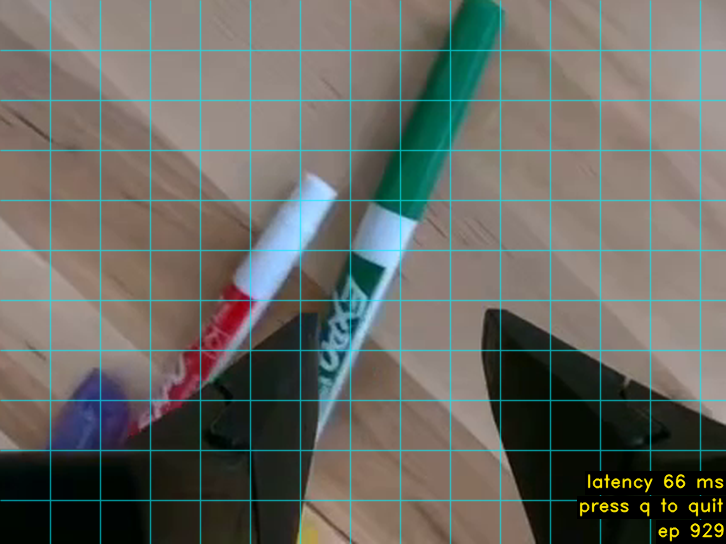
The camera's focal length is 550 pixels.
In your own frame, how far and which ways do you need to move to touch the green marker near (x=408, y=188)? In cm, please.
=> It's 0.2cm to the right, 2.4cm up and 2.1cm forward.
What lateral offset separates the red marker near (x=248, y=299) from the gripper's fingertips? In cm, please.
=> That's 3.5cm to the left.
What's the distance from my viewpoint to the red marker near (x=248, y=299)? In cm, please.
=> 12.8cm or so.
